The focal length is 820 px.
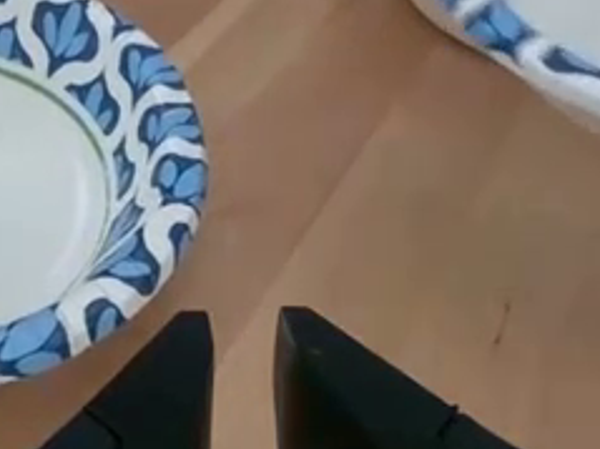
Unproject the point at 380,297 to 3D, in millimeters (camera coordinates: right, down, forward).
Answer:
(26, 25, 289)

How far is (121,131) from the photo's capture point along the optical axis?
273 mm

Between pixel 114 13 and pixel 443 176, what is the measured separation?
0.479 ft

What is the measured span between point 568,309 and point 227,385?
13.3cm

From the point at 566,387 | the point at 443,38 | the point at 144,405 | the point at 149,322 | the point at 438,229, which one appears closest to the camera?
the point at 144,405

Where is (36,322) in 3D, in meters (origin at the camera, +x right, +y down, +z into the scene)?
(-0.067, 0.025, 0.200)

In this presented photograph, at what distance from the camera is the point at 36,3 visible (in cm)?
28.4

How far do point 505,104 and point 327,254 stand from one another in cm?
13.6

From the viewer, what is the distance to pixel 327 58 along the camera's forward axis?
1.214ft

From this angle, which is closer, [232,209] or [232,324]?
[232,324]

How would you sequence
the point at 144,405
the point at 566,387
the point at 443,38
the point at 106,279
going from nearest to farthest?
the point at 144,405
the point at 106,279
the point at 566,387
the point at 443,38

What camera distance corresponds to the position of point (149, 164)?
255 mm

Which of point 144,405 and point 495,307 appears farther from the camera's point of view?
point 495,307

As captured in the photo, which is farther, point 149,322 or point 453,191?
point 453,191

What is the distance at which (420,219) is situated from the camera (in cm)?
31.9

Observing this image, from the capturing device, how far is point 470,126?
1.196 feet

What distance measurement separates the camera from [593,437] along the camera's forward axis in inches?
10.86

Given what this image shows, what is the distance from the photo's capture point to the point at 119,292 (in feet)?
0.694

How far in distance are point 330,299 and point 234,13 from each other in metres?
0.159

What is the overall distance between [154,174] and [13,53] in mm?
88

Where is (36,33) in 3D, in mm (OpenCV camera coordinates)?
(-97, -70, 286)

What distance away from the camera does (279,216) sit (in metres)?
0.301

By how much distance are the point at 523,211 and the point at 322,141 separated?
83mm
